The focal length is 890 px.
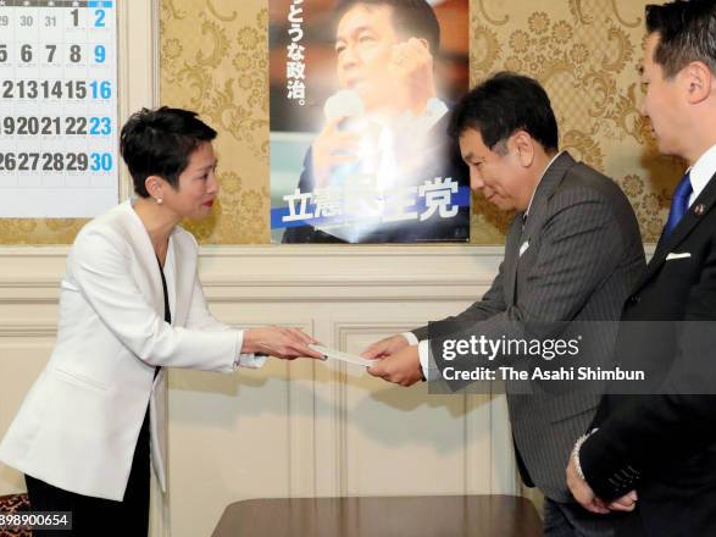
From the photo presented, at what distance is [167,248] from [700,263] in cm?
166

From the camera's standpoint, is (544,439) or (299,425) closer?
(544,439)

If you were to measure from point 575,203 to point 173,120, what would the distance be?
120cm

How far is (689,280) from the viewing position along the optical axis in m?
1.54

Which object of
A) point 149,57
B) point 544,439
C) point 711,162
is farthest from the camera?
point 149,57

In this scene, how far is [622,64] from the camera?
10.8 ft

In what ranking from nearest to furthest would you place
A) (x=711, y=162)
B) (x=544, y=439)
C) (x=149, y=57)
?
(x=711, y=162) → (x=544, y=439) → (x=149, y=57)

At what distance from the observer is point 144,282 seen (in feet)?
8.23

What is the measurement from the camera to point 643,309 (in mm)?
1632

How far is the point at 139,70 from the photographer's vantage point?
321 centimetres

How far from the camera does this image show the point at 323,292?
329 centimetres

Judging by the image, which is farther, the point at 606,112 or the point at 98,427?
the point at 606,112

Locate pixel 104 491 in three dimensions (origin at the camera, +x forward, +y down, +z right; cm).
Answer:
(241, 60, -69)

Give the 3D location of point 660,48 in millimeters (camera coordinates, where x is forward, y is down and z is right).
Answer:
(1682, -417, 573)

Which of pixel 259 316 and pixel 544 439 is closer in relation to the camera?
pixel 544 439

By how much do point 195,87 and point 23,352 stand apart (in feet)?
3.85

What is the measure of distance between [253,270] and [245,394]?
1.58ft

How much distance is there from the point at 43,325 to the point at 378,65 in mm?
1566

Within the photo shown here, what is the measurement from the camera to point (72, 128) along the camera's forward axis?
3.27 meters

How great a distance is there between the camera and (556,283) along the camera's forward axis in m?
2.10

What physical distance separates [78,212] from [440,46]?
1.46m

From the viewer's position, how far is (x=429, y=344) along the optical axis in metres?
2.49

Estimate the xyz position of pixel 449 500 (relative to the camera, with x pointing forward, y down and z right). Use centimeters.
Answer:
(274, 72, 28)
